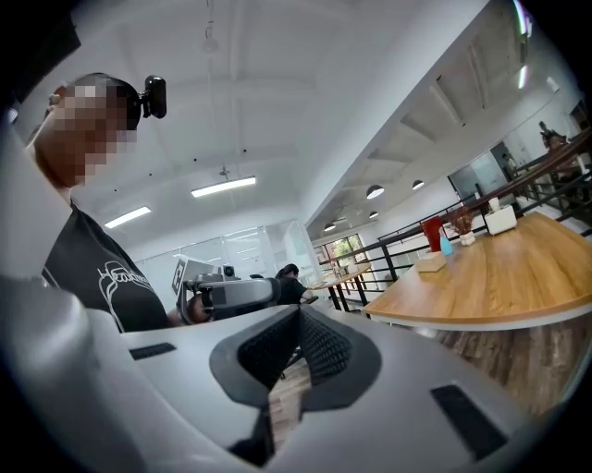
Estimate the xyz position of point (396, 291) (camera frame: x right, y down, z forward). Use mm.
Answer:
(576, 321, 677)

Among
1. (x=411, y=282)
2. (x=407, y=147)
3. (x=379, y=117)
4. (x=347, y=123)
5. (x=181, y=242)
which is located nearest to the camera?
(x=411, y=282)

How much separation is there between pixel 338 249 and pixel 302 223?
2.978m

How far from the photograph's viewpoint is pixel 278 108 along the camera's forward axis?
209.0 centimetres

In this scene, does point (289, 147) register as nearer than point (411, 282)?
No

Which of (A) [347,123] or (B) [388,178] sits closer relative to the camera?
(A) [347,123]

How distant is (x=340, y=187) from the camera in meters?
2.508

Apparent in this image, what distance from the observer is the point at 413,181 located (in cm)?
468.9

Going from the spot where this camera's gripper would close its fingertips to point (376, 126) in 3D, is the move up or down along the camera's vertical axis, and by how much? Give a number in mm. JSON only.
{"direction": "up", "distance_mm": 1415}

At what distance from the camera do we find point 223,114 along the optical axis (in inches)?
71.43

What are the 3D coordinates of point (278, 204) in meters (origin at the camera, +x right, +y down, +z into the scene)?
(-0.528, -0.927, 3.993)

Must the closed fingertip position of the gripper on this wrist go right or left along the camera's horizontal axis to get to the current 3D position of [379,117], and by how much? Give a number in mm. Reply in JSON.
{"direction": "right", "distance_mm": 1003}

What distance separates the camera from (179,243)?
3.035 meters

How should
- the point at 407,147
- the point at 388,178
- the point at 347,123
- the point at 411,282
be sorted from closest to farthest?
the point at 411,282, the point at 347,123, the point at 407,147, the point at 388,178

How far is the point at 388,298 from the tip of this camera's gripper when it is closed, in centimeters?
79.6

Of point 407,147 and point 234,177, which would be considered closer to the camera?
point 234,177

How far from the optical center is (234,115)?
1.914 meters

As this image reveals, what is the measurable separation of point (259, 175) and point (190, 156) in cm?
169.9

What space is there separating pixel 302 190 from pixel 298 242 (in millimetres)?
1455

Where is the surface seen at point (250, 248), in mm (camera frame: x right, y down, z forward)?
(-1196, 303, 3454)

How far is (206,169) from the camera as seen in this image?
2717mm

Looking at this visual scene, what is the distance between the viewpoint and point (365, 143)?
155.4 centimetres

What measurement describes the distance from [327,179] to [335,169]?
0.291 m

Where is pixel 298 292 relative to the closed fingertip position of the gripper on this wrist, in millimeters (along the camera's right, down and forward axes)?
(22, 571, 1374)

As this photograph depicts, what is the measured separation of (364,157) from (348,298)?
276.9cm

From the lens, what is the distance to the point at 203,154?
93.91 inches

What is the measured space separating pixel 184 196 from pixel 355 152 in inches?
158.33
